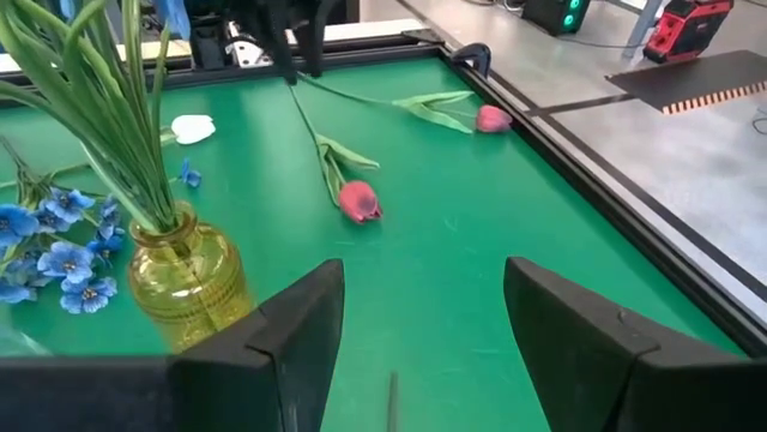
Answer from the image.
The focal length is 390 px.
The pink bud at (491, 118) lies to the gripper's right.
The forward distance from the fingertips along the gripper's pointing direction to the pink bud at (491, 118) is 41.6 cm.
